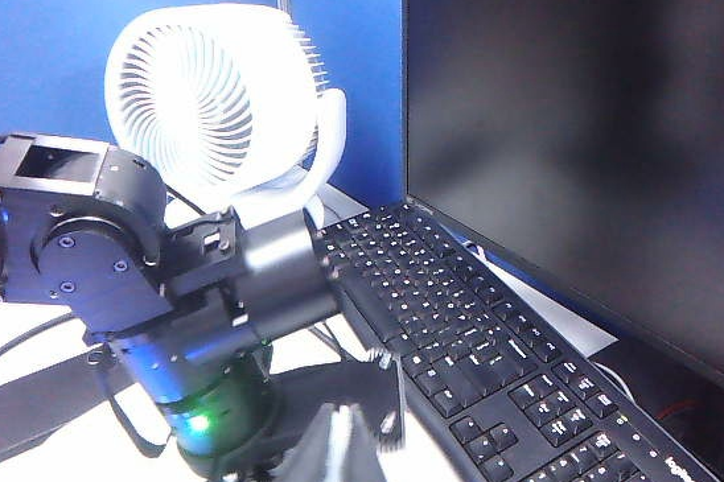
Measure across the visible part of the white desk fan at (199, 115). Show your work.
Actual size ≈ 24.3 cm
Edge pixels: (108, 115), (344, 115)
Apparent size = 344 - 108 = 236 px
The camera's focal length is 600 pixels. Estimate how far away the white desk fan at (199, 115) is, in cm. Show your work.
Depth = focal length * actual size / apparent size = 600 * 24.3 / 236 = 61.8 cm
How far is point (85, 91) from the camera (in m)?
0.665
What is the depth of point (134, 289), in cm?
25.6
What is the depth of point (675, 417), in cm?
48.5
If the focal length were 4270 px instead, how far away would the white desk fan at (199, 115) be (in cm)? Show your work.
Depth = focal length * actual size / apparent size = 4270 * 24.3 / 236 = 439.7 cm
